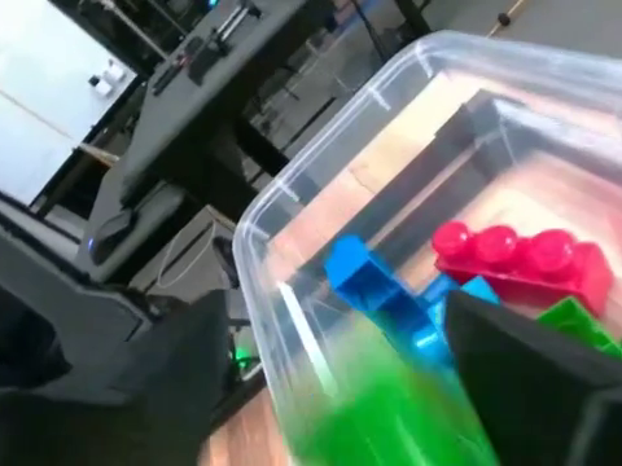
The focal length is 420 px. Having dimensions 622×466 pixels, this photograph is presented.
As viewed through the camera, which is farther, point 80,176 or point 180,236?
point 80,176

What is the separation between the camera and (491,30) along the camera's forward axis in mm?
1926

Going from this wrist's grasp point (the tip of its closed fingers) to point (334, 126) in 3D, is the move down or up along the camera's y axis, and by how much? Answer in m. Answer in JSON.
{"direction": "up", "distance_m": 0.089}

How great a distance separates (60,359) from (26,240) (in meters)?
0.10

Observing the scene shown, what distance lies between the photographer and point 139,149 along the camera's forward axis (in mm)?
736

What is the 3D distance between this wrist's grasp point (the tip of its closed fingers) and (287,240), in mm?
189

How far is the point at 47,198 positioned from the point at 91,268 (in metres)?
2.52

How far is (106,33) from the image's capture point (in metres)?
2.67

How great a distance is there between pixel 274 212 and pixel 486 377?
0.22 m

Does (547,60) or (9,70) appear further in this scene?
(9,70)

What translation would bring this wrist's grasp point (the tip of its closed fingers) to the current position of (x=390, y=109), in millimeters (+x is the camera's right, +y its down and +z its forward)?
(44, -101, 170)

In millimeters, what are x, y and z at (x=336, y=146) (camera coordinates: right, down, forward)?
(16, -57, 280)

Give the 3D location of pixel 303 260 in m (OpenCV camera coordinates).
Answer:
(-0.005, 0.020, 0.302)

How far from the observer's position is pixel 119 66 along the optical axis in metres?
2.62

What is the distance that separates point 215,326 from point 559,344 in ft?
0.22

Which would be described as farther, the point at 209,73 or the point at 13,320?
the point at 209,73

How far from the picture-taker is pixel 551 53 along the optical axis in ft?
0.59

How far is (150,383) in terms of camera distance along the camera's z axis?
0.206 feet

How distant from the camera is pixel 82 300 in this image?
13.09 inches

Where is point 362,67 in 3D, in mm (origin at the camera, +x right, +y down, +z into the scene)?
(285, -927, 2367)

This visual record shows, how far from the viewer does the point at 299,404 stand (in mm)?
181

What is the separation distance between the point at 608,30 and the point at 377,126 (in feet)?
5.43

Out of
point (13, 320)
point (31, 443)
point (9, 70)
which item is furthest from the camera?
point (9, 70)

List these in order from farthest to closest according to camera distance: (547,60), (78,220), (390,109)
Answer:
1. (78,220)
2. (390,109)
3. (547,60)

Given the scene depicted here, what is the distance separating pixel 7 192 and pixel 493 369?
11.137 feet

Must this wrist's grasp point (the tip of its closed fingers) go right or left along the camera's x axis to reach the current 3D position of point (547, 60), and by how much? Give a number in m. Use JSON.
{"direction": "right", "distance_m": 0.093}

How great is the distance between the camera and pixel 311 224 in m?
0.30
